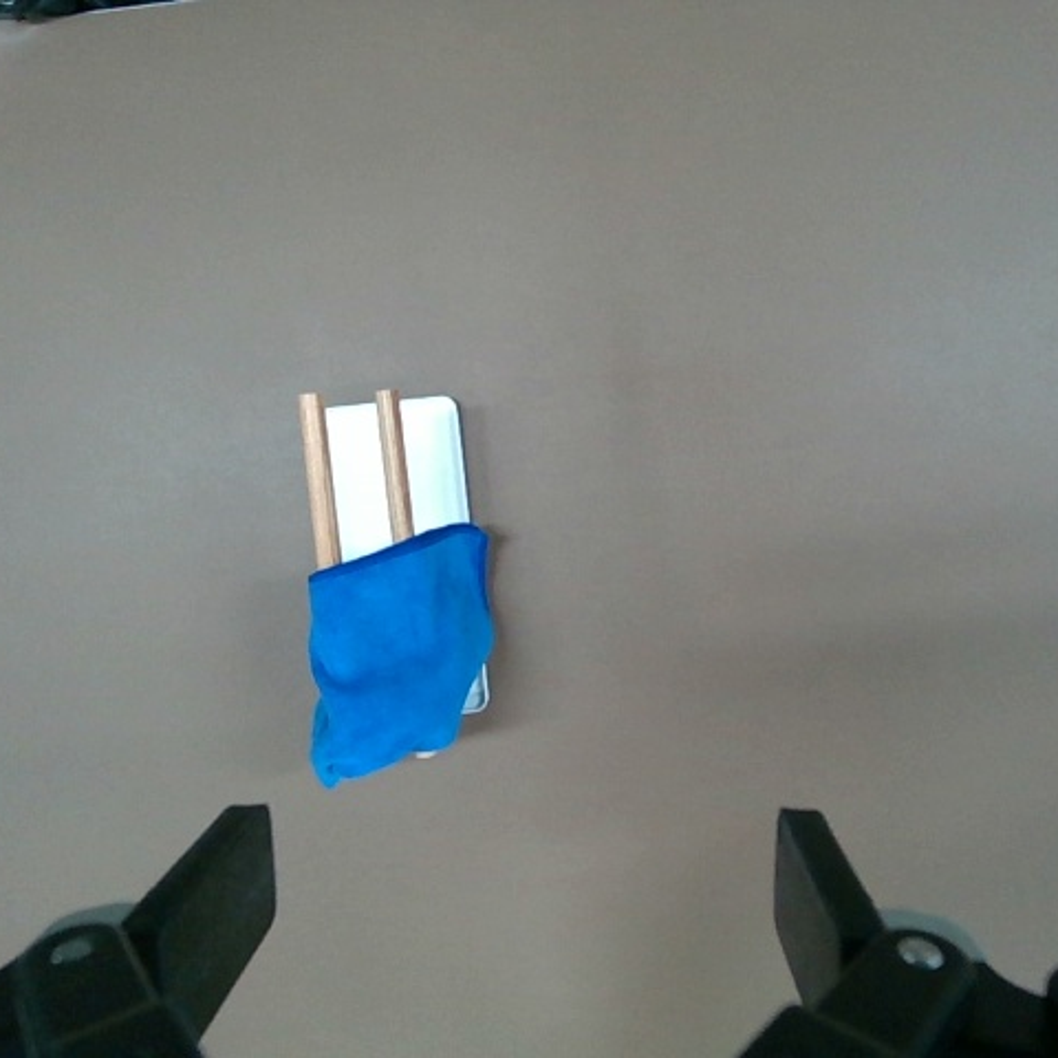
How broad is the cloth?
12.3cm
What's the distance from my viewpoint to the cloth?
55.6cm
